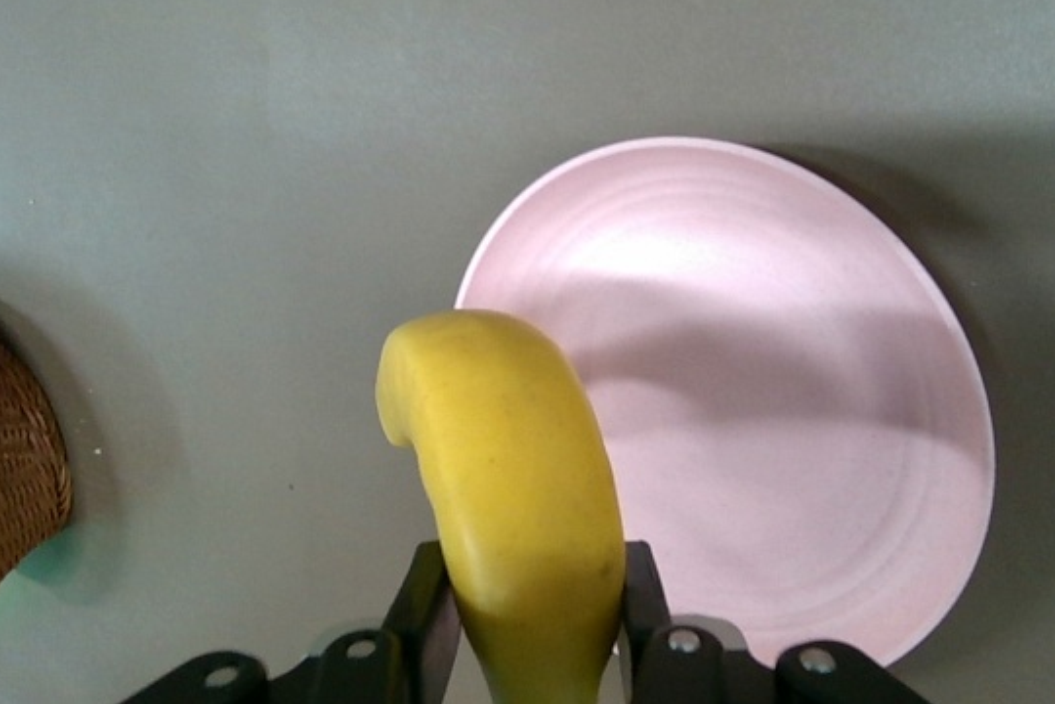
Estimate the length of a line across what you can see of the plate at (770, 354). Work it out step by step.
Actual size ≈ 18.6 cm
Edge pixels: (597, 151), (931, 630)
Apparent size = sqrt((931 - 597)^2 + (630 - 151)^2) = 584 px
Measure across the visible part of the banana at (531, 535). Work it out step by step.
Actual size ≈ 3.3 cm
Edge pixels: (449, 566), (615, 505)
Apparent size = sqrt((615 - 449)^2 + (566 - 505)^2) = 177 px
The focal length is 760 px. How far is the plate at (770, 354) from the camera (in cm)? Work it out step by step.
Depth = focal length * actual size / apparent size = 760 * 18.6 / 584 = 24.2 cm
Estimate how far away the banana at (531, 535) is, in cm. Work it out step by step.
Depth = focal length * actual size / apparent size = 760 * 3.3 / 177 = 14.2 cm
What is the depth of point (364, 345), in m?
0.371
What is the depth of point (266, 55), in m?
0.364
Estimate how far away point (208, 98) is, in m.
0.394
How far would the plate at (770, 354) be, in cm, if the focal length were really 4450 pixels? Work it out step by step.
Depth = focal length * actual size / apparent size = 4450 * 18.6 / 584 = 141.7 cm
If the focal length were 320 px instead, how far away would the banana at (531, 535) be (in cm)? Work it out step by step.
Depth = focal length * actual size / apparent size = 320 * 3.3 / 177 = 6.0 cm
